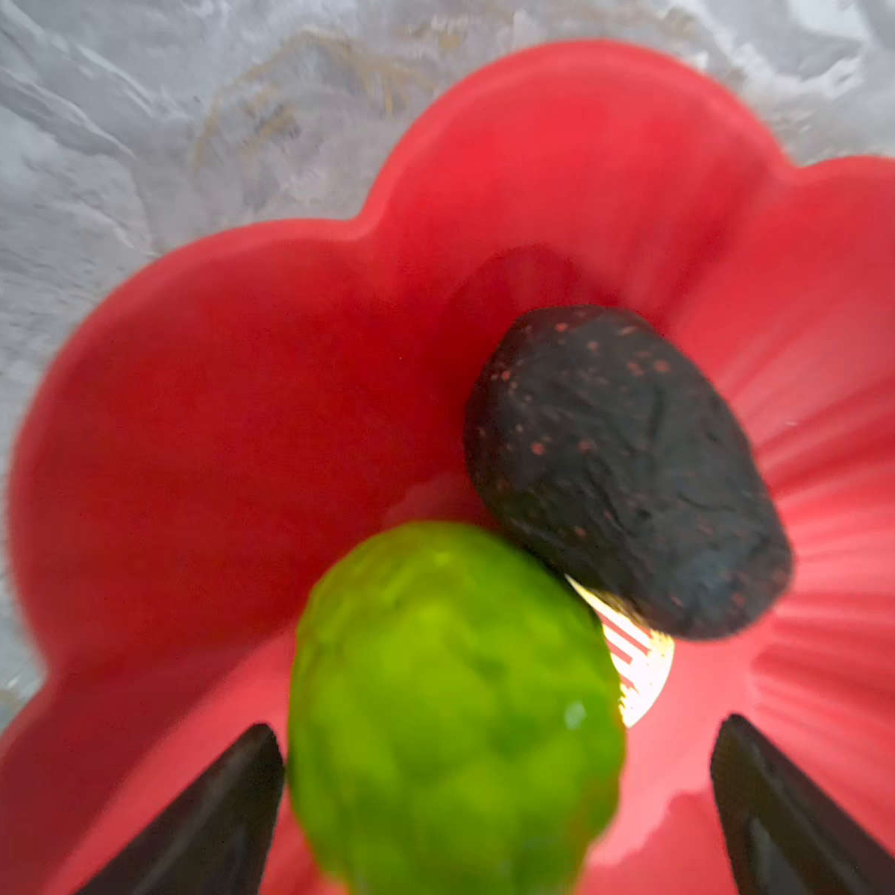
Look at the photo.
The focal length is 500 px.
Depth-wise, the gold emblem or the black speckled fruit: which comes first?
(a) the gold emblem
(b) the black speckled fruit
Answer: b
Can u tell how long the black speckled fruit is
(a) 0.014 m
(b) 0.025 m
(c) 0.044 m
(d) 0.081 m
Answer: d
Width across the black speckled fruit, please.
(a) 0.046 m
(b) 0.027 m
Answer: a
